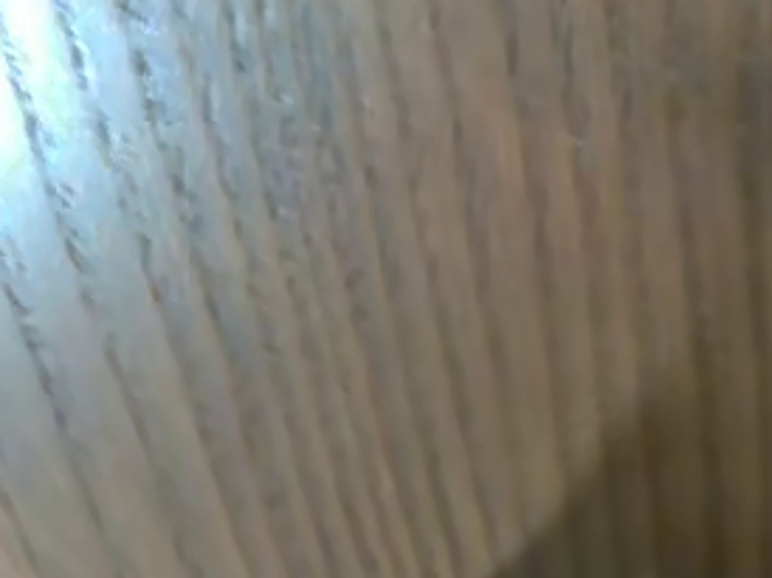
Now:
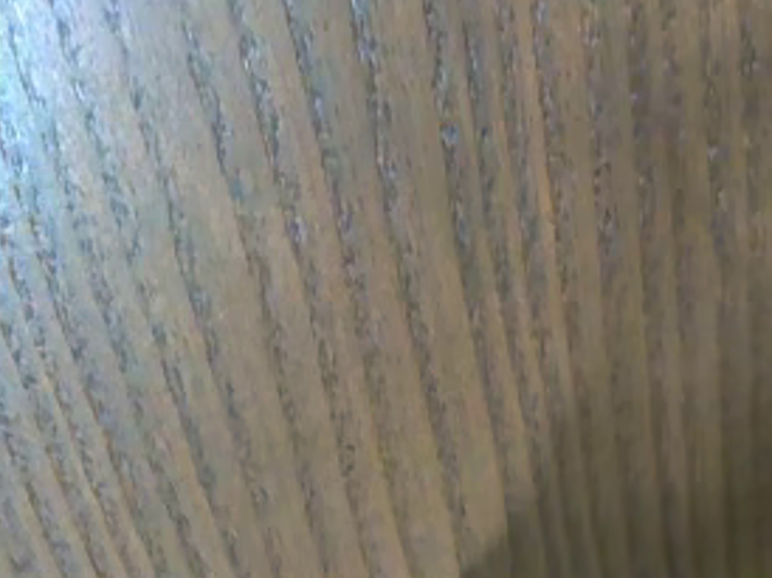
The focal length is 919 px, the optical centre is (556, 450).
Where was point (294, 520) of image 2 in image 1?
[544, 462]
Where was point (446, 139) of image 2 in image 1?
[743, 57]
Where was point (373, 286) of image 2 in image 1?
[651, 215]
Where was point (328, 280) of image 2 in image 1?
[606, 209]
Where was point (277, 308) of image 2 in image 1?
[551, 238]
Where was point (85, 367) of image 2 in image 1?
[355, 298]
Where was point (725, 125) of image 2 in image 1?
out of view
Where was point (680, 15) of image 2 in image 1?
out of view
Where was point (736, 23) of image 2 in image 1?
out of view
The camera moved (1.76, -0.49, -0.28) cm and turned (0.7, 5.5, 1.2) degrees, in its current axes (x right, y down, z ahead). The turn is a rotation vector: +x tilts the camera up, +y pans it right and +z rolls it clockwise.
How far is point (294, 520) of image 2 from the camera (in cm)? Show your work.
Same point in image 1: (544, 462)
Lens distortion: small
With the camera's turn undone = (544, 462) rotated by (-0.7, -5.5, -1.2) degrees = (456, 475)
Parallax in x = 456 - 294 = 162 px
Pixels from centre = 456 - 556 = -100 px
Depth = (focal length * move right - pixels from centre * move ahead) / parallax = (919 * 1.76 - (-100) * (-0.28)) / 162 = (1617.44 - 28) / 162 = 1589.44 / 162 = 9.8 cm
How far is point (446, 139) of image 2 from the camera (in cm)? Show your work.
Same point in image 1: (743, 57)
Lens distortion: small
With the camera's turn undone = (743, 57) rotated by (-0.7, -5.5, -1.2) degrees = (644, 73)
Parallax in x = 644 - 446 = 198 px
Pixels from centre = 644 - 556 = 88 px
Depth = (focal length * move right - pixels from centre * move ahead) / parallax = (919 * 1.76 - 88 * (-0.28)) / 198 = (1617.44 - (-24.64)) / 198 = 1642.08 / 198 = 8.3 cm
